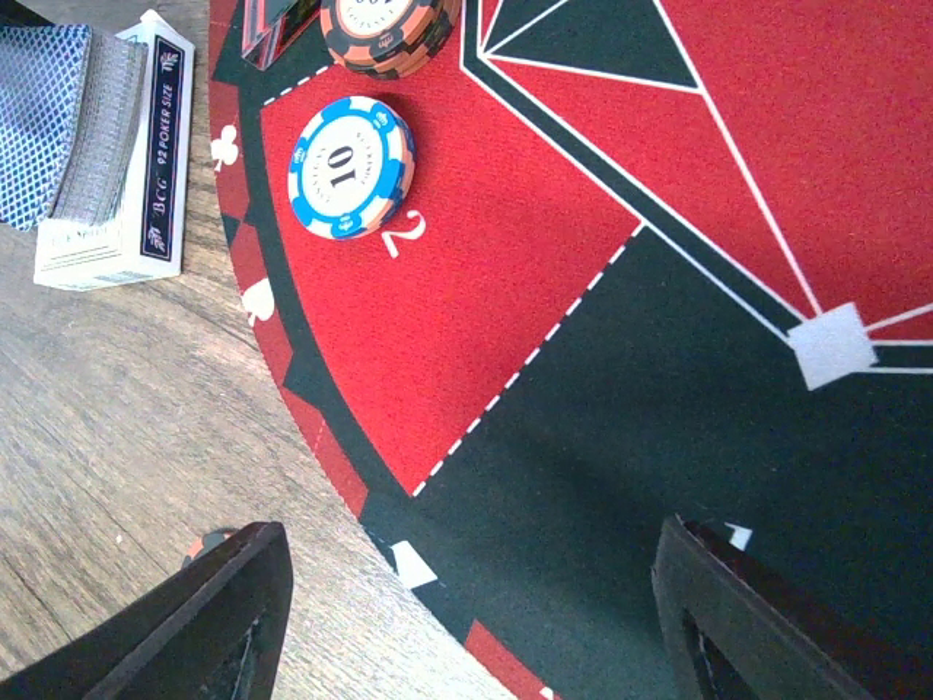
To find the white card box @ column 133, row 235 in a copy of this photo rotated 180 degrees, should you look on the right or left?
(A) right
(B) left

A

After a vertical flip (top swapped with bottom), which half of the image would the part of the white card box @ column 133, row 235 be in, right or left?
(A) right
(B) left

B

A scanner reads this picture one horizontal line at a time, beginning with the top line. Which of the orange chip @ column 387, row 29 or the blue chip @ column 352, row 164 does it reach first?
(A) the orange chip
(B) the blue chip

A

